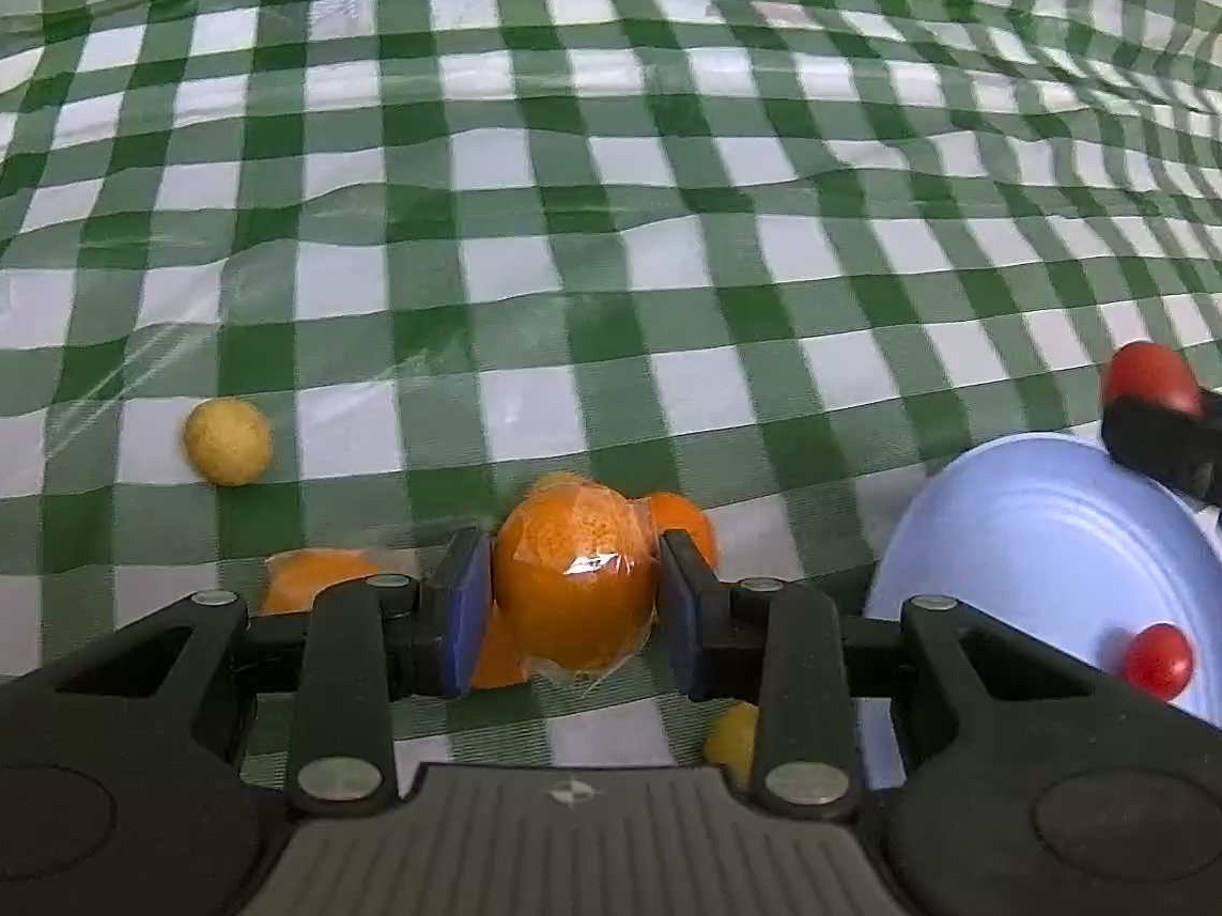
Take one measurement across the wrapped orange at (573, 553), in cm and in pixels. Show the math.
Real size ~ 3.6 cm
Opposite edges: (573, 480), (573, 671)
Apparent size = 671 - 480 = 191 px
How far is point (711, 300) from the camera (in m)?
0.30
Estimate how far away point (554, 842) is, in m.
0.05
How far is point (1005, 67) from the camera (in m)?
0.43
